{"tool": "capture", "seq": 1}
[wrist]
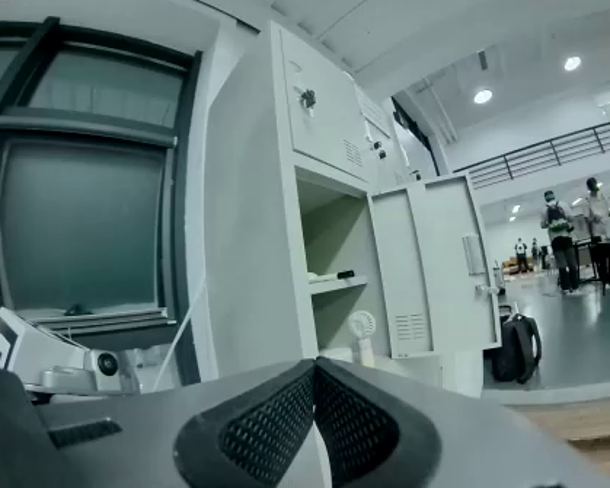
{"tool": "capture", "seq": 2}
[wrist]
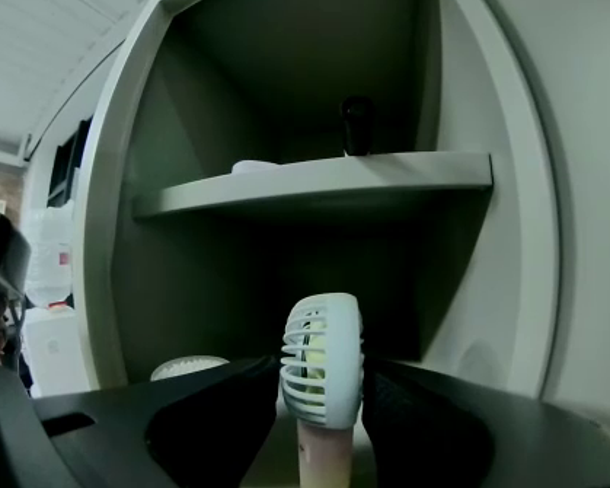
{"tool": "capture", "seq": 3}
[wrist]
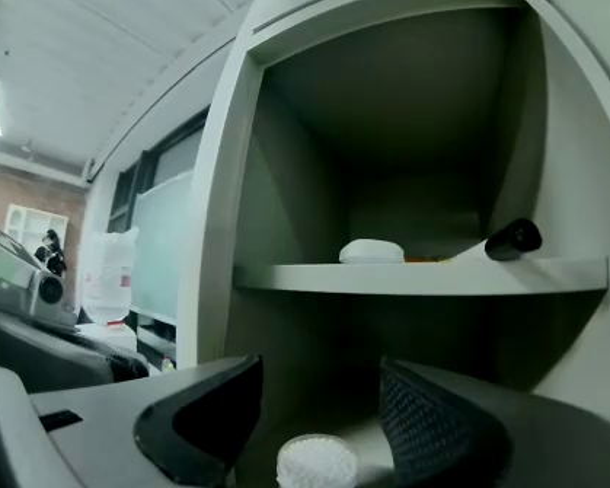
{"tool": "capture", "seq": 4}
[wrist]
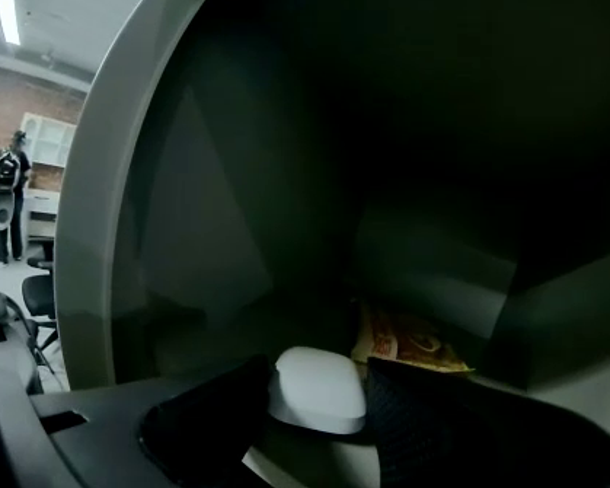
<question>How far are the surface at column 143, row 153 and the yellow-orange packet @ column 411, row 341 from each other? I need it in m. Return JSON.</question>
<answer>{"estimate_m": 0.245}</answer>
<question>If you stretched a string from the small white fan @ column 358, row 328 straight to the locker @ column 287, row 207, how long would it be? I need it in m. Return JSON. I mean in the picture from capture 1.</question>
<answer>{"estimate_m": 0.300}</answer>
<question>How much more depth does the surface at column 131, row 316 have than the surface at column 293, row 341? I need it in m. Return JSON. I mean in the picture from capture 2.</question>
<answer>{"estimate_m": 0.085}</answer>
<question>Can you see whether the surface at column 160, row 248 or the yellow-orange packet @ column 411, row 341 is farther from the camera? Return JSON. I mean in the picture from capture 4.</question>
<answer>{"estimate": "yellow-orange packet @ column 411, row 341"}</answer>
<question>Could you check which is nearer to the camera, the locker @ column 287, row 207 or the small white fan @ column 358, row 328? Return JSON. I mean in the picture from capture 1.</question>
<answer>{"estimate": "locker"}</answer>
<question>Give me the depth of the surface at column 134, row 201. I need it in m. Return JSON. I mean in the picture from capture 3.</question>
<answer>{"estimate_m": 2.277}</answer>
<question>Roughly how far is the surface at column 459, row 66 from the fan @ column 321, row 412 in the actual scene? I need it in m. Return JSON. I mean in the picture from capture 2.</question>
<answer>{"estimate_m": 0.232}</answer>
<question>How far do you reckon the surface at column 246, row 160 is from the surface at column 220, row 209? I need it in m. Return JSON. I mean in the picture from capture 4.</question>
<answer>{"estimate_m": 0.043}</answer>
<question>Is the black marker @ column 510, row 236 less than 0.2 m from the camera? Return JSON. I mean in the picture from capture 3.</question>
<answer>{"estimate": true}</answer>
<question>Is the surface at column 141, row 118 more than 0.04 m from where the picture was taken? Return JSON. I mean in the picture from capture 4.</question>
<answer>{"estimate": true}</answer>
